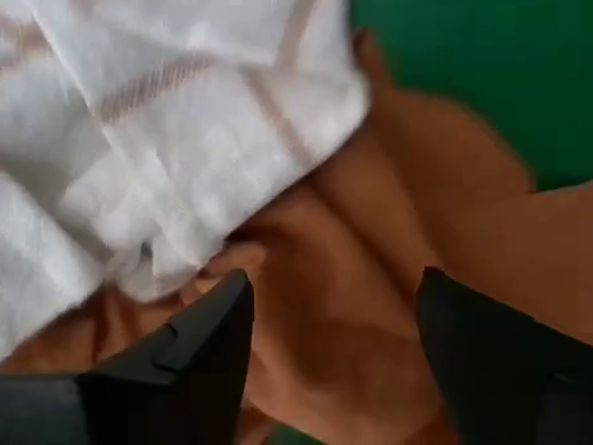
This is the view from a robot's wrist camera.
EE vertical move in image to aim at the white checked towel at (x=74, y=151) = up
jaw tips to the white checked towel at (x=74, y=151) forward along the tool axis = 0.02m
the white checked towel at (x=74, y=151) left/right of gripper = left
